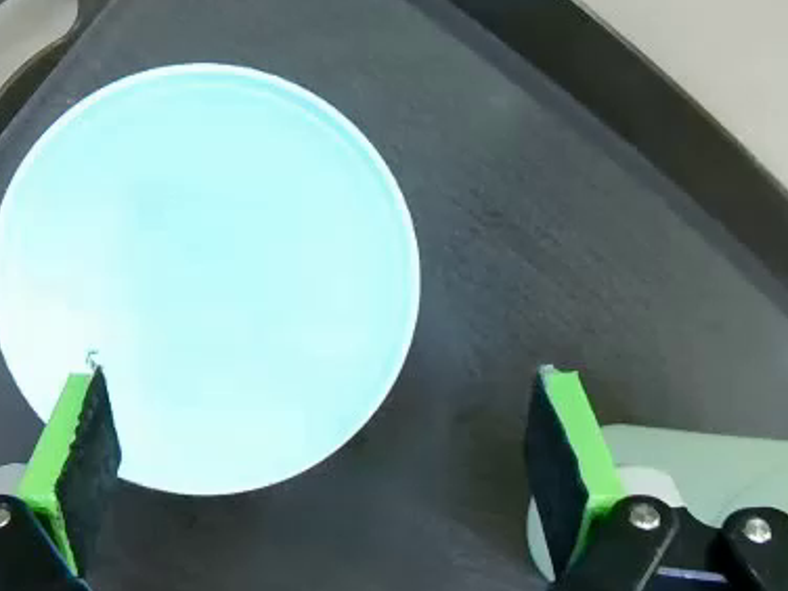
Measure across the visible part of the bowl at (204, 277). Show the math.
Actual size ~ 11.3 cm
Opposite edges: (29, 153), (384, 399)
Size in the image = sqrt((384 - 29)**2 + (399 - 153)**2) = 432 px
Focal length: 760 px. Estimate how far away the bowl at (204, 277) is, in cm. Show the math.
Distance = focal length * actual size / size in the image = 760 * 11.3 / 432 = 19.9 cm
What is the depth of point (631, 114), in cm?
26.6
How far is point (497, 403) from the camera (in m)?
0.25
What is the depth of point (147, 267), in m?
0.19
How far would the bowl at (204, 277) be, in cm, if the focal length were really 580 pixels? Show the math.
Distance = focal length * actual size / size in the image = 580 * 11.3 / 432 = 15.2 cm
